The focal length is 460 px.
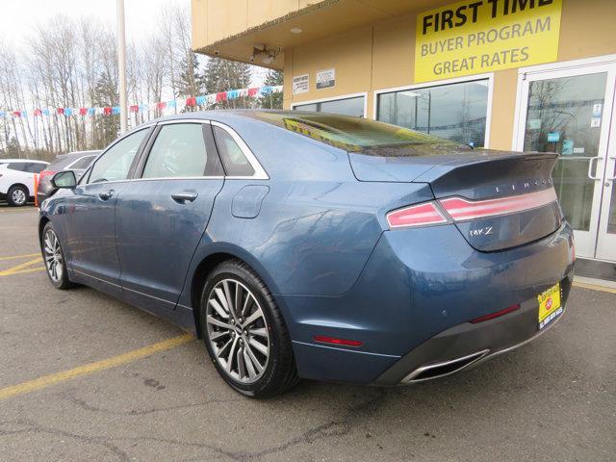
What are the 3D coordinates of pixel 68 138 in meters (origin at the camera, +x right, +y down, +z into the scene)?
(-22.03, -8.56, 42.16)

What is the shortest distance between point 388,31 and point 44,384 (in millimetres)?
6630

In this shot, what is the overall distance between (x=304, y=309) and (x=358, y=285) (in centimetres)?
31

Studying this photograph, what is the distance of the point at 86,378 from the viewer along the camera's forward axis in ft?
8.87

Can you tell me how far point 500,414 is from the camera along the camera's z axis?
228cm

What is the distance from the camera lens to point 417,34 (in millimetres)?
6734

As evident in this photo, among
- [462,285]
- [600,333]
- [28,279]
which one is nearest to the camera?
[462,285]

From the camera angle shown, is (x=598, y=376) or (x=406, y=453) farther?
(x=598, y=376)

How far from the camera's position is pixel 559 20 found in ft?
17.5

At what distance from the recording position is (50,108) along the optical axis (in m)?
38.4

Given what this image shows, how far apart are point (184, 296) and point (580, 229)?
15.7 ft

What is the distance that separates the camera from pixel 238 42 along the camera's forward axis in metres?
8.45

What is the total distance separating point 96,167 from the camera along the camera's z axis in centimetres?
395

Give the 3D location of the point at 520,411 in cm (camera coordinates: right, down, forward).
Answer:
(107, 91, 231)

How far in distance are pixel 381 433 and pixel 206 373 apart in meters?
1.14

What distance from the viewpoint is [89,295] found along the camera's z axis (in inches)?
171

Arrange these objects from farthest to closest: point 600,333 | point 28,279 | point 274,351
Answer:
1. point 28,279
2. point 600,333
3. point 274,351

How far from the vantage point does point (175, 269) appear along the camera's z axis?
2.76 m

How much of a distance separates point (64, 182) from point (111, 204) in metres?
0.95

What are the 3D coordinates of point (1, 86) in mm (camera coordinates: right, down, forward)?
(-26418, -12483, 39438)

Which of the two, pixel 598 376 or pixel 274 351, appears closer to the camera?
pixel 274 351

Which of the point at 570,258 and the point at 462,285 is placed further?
the point at 570,258

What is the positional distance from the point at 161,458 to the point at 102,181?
2.45 m
